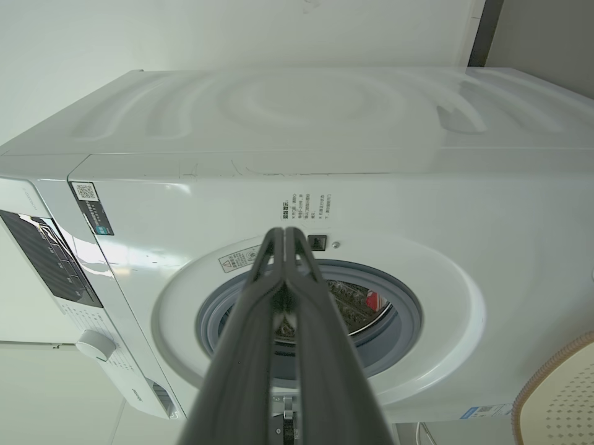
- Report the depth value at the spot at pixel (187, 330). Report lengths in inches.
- 18 in
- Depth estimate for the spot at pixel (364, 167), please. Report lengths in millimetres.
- 290 mm
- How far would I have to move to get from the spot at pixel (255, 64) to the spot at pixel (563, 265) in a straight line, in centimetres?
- 73 cm
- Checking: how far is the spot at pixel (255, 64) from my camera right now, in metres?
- 0.76 m
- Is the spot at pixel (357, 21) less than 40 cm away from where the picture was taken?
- no
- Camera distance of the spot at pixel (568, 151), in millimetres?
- 330 mm
